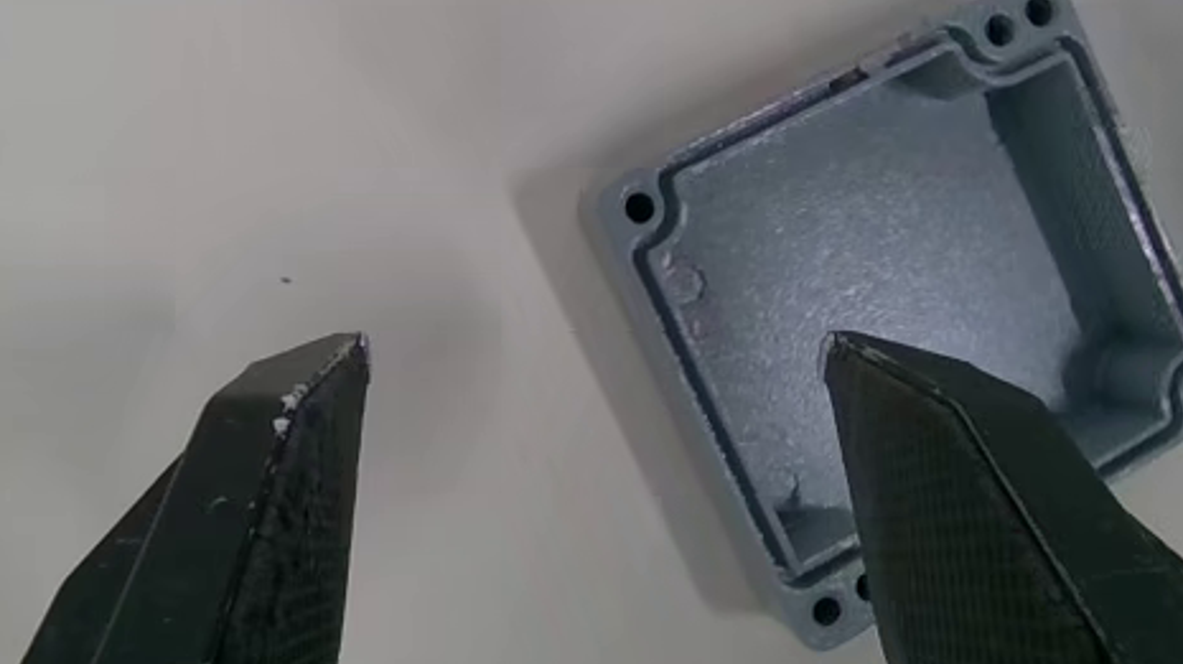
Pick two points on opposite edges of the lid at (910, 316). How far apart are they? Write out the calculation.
True span ≈ 7.4 cm
Edge pixels: (678, 431), (1146, 201)
Span in the image = √((1146 - 678)² + (431 - 201)²) = 521 px
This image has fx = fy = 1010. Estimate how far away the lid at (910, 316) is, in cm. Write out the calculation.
Depth = focal length × true span / span in the image = 1010 × 7.4 / 521 = 14.3 cm
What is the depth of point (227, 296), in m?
0.13
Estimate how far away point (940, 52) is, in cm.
13.6
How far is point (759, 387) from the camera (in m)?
0.14
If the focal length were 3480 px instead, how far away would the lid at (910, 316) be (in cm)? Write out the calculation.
Depth = focal length × true span / span in the image = 3480 × 7.4 / 521 = 49.4 cm
